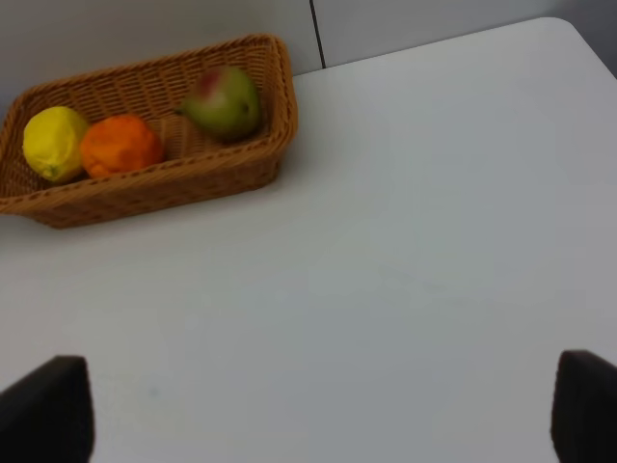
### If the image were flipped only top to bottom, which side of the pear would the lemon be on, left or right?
Left.

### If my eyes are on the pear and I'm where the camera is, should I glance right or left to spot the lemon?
Left.

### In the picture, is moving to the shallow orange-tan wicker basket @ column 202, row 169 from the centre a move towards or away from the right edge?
Away from.

